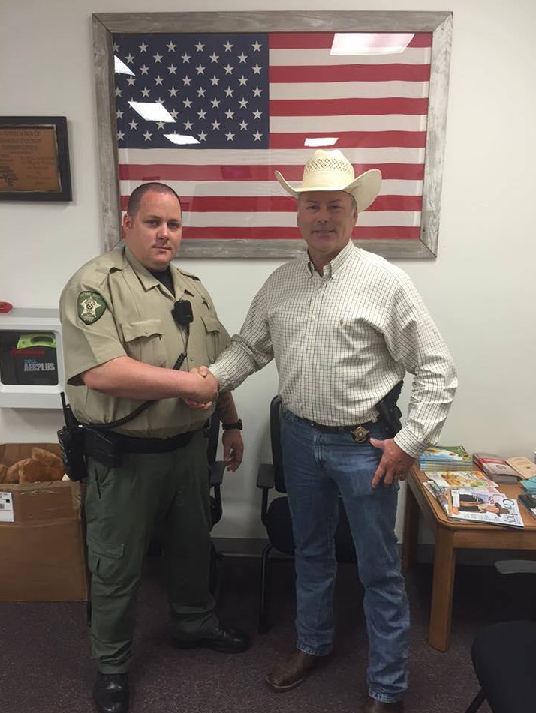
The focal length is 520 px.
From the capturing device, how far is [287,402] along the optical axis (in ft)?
5.65

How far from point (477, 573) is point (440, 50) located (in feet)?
7.92

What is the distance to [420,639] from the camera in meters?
2.12

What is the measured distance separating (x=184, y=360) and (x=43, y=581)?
4.40 ft

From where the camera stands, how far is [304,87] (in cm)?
223

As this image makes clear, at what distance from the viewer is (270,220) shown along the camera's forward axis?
7.70ft

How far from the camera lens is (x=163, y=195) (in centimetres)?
167

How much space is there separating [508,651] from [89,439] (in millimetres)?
1368

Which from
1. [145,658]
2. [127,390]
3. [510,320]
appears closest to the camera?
[127,390]

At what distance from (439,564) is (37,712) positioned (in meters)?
1.53

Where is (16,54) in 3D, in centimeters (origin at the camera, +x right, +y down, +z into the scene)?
(-109, -132, 225)

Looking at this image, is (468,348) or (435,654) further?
(468,348)

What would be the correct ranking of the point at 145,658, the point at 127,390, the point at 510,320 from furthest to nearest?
1. the point at 510,320
2. the point at 145,658
3. the point at 127,390

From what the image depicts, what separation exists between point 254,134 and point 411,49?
742 mm

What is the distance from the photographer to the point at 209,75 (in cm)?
223

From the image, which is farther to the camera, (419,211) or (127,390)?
(419,211)

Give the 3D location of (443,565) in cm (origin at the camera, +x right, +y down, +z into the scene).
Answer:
(68, 81, 200)

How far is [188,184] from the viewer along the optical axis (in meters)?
2.33

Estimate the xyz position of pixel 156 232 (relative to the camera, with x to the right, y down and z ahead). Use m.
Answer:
(-0.36, -0.40, 1.67)

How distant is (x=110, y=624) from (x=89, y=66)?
7.36 feet

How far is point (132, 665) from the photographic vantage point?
1966 mm

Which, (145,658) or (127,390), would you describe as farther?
(145,658)

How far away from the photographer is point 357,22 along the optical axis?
214cm
